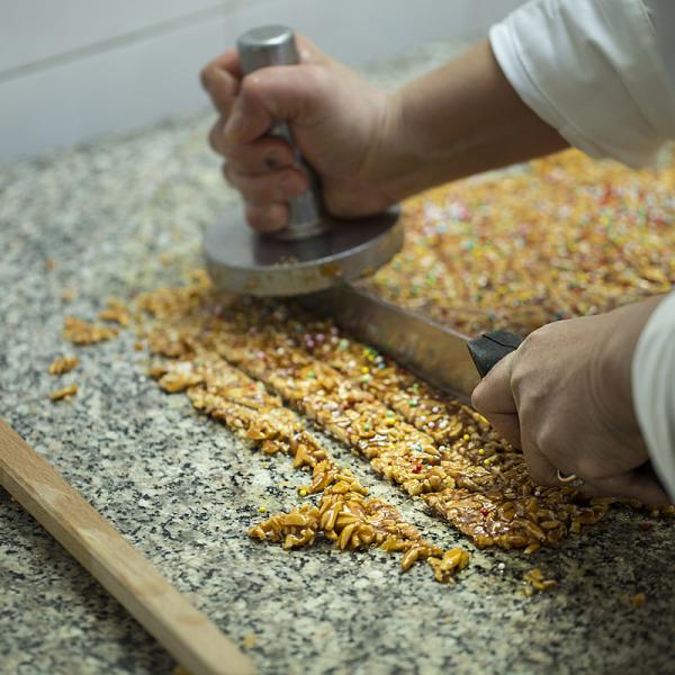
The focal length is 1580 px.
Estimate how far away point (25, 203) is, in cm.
101.9
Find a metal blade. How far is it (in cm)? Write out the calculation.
Pixel: (402, 335)
Opposite edges: (314, 293), (478, 378)
Size in pixels = sqrt((478 - 314)^2 + (378 - 293)^2) = 185 px
Actual size ≈ 9.3 cm
Depth = focal length * actual size / size in pixels = 1580 * 9.3 / 185 = 79.4 cm
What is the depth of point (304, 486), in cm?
72.3
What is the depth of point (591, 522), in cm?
68.4
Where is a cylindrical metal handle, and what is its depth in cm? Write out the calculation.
Pixel: (269, 55)
Opposite edges: (262, 26), (309, 235)
Size in pixels = sqrt((309 - 262)^2 + (235 - 26)^2) = 214 px
Actual size ≈ 11.2 cm
Depth = focal length * actual size / size in pixels = 1580 * 11.2 / 214 = 82.7 cm
